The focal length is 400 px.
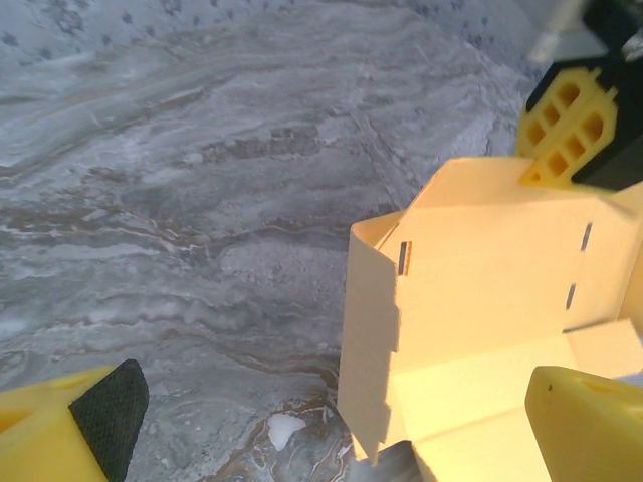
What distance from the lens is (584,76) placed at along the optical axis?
0.522 feet

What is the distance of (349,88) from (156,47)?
8.73 inches

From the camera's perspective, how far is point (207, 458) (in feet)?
0.69

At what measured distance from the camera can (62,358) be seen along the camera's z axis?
22.7 cm

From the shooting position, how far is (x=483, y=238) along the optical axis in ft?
0.75

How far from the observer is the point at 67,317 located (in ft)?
0.79

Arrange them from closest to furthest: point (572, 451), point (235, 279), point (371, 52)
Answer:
1. point (572, 451)
2. point (235, 279)
3. point (371, 52)

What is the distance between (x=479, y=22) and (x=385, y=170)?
0.43 metres

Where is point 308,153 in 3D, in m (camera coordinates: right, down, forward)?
(-0.017, -0.085, 0.379)

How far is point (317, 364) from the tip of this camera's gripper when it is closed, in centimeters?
16.9

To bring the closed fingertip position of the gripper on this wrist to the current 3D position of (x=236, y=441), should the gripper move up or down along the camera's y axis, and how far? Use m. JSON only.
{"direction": "down", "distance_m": 0.077}

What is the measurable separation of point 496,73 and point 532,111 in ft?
1.46

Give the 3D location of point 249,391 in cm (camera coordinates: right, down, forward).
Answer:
(-4.6, 9.0, 23.7)

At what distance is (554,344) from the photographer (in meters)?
0.28

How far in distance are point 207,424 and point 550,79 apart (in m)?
0.25

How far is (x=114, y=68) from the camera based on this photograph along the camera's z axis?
0.40 meters

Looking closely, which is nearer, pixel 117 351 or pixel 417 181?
pixel 117 351

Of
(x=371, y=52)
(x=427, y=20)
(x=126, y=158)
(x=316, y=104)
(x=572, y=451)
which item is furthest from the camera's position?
(x=427, y=20)

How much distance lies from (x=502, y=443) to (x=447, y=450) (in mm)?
35

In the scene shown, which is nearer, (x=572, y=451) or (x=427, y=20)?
(x=572, y=451)

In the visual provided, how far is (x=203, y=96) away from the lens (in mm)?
400

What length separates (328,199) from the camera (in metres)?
0.35

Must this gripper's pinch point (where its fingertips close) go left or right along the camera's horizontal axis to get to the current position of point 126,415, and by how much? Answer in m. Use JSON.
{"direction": "left", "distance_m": 0.046}

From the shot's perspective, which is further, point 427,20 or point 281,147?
point 427,20

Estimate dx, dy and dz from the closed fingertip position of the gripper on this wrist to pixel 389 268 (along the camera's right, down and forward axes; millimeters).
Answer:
(23, -25, 57)

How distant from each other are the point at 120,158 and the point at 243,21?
0.960ft

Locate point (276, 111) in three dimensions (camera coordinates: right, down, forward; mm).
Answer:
(-51, -134, 408)
